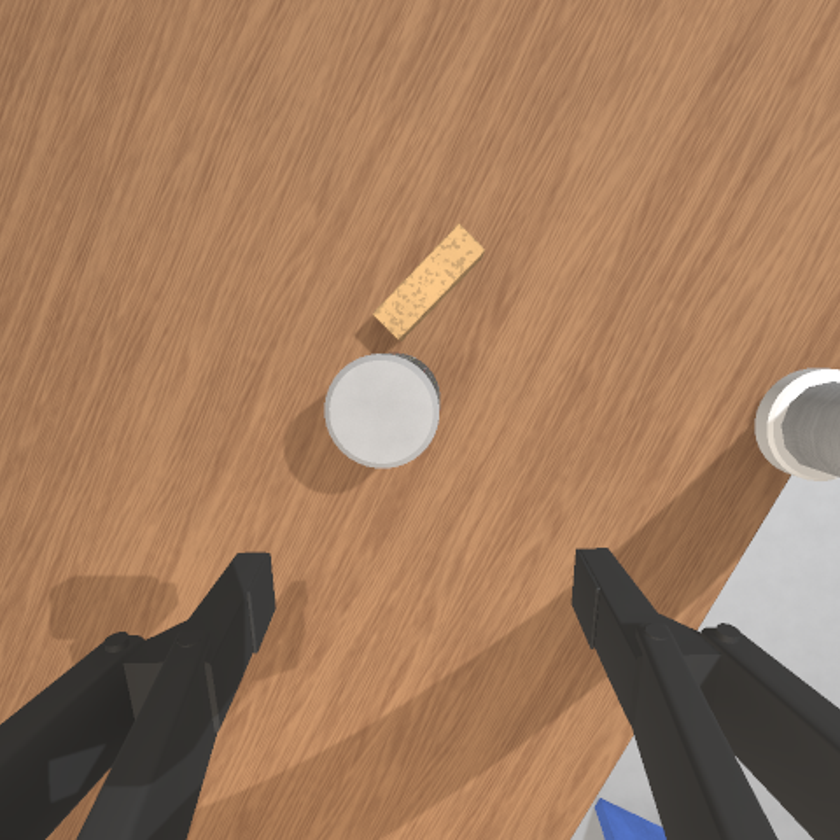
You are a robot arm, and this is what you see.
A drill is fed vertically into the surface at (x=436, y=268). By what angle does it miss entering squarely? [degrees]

0 degrees

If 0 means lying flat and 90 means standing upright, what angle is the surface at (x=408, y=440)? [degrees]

0 degrees

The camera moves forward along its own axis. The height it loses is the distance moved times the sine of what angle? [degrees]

82 degrees

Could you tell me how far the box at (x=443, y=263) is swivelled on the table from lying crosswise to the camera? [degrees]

45 degrees

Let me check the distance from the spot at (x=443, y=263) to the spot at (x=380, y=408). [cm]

12.8 centimetres

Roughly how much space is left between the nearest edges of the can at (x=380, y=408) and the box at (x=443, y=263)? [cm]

1.0 centimetres

